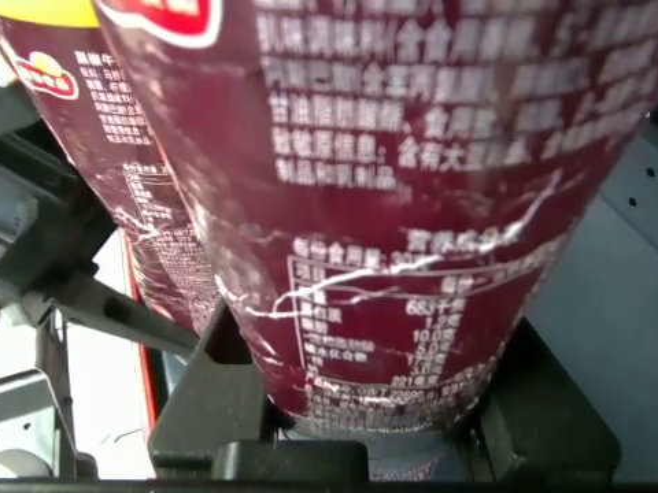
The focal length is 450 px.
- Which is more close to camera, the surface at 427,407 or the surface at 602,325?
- The surface at 427,407
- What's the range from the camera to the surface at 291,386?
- 7.1 cm
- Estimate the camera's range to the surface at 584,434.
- 7.3 cm
